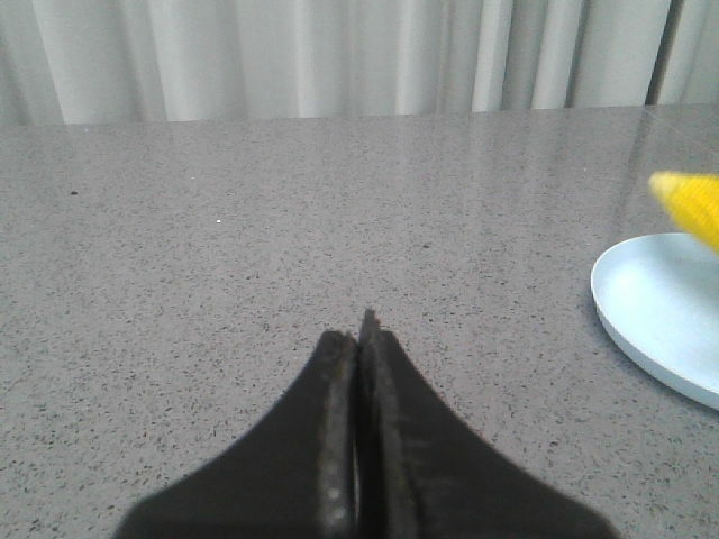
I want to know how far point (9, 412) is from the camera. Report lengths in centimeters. Point (9, 412) sits about 32 cm away.
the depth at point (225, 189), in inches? 22 in, roughly.
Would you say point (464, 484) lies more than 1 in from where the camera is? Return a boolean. true
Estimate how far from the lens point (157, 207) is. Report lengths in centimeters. 53 cm.
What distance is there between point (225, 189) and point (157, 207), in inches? My estimate is 3 in.
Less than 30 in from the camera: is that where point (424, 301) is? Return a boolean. true
